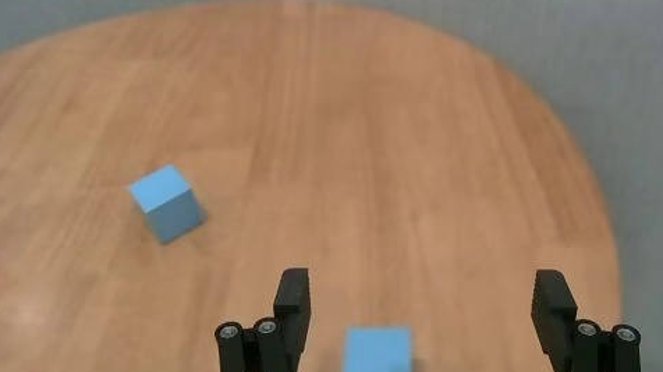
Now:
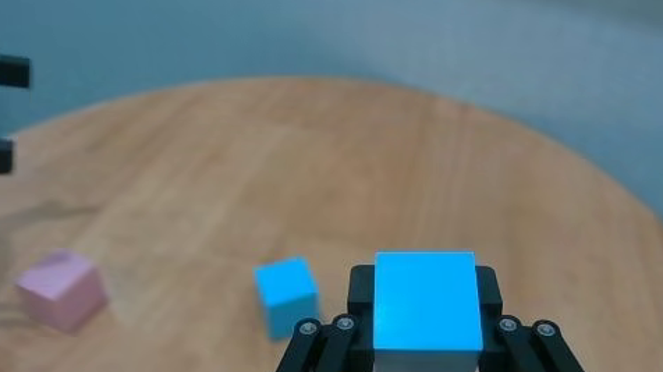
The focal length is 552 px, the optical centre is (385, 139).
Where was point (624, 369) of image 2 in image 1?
[473, 182]
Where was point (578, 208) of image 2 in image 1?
[424, 67]
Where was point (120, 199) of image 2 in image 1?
out of view
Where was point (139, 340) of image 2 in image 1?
[33, 279]
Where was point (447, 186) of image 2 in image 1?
[304, 76]
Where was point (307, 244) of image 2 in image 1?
[179, 158]
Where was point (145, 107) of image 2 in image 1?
out of view
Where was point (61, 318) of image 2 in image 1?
out of view
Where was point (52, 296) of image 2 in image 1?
out of view
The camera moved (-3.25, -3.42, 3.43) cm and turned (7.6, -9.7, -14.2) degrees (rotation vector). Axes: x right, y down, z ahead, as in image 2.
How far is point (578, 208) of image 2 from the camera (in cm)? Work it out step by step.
Same point in image 1: (424, 67)
Lens distortion: small
Corrected for the turn = (424, 67) rotated by (-7.6, 9.7, 14.2) degrees = (526, 163)
Shift in x = 526 - 578 = -52 px
Pixels from centre = 526 - 385 = 141 px
Depth = (focal length * move right - pixels from centre * move ahead) / shift = (552 * (-3.25) - 141 * 3.43) / (-52) = (-1794 - 483.63) / (-52) = -2277.63 / (-52) = 43.8 cm
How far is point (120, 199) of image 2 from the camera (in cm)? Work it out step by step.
Same point in image 1: out of view, so can't triangulate
Estimated depth: about 41.2 cm
